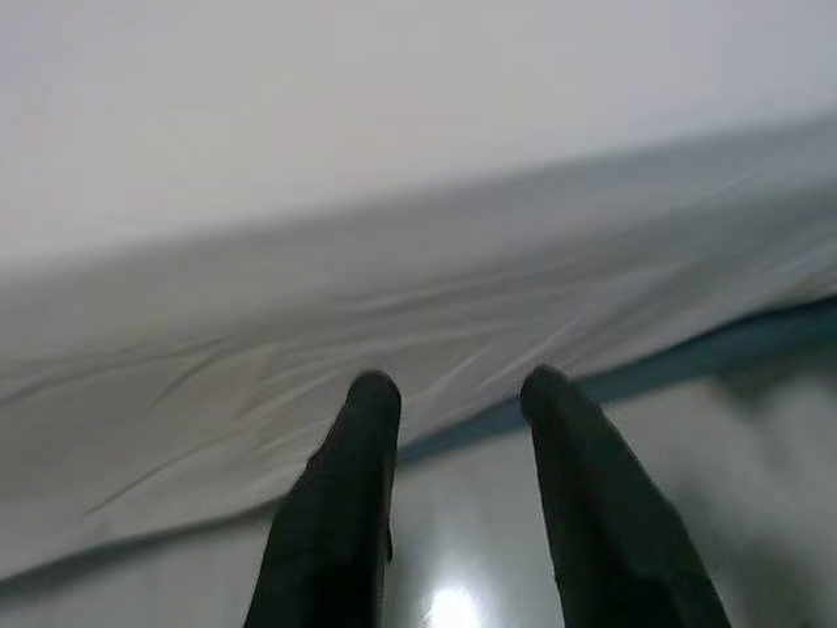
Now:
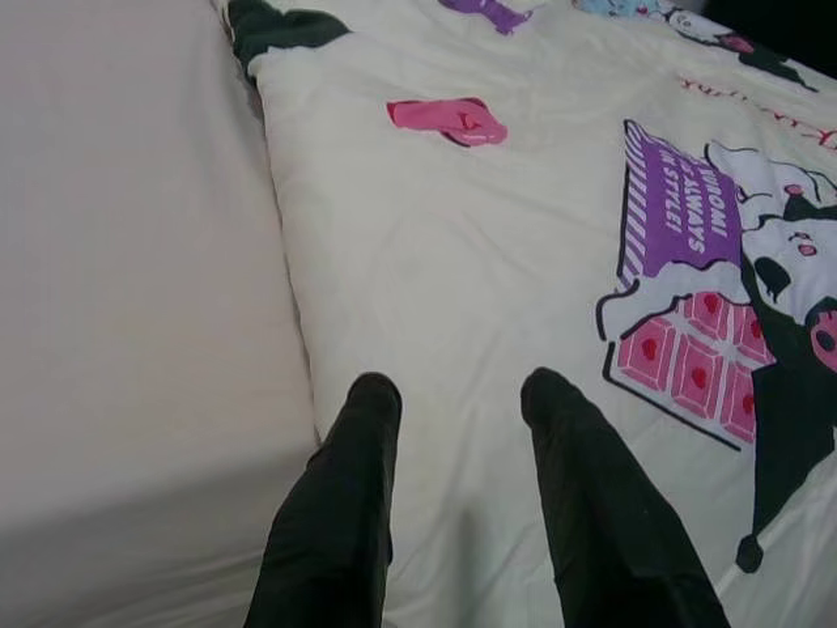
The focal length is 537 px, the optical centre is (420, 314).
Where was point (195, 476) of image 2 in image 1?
[367, 197]
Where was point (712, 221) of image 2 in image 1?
out of view
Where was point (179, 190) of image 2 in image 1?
out of view
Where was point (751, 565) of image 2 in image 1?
out of view
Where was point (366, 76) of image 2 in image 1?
out of view
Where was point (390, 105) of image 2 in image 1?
out of view
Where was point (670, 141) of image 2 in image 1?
out of view
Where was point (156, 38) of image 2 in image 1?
out of view
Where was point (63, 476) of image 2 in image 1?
[234, 189]
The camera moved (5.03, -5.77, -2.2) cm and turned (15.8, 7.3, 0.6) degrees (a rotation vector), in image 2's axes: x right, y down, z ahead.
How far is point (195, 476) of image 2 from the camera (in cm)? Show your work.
In image 1: (367, 197)
Lens distortion: small
With the camera's turn undone = (367, 197) rotated by (-15.8, -7.3, -0.6) degrees = (298, 347)
Disparity in y = 347 - 476 = -129 px
Pixels from centre = 347 - 314 = 33 px
Depth = (focal length * move down - pixels from centre * move ahead) / disparity = (537 * (-5.77) - 33 * (-2.2)) / (-129) = (-3098.49 - (-72.6)) / (-129) = -3025.89 / (-129) = 23.5 cm
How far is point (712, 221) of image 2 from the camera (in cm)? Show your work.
In image 1: out of view, so can't triangulate
Estimated depth: about 28.1 cm
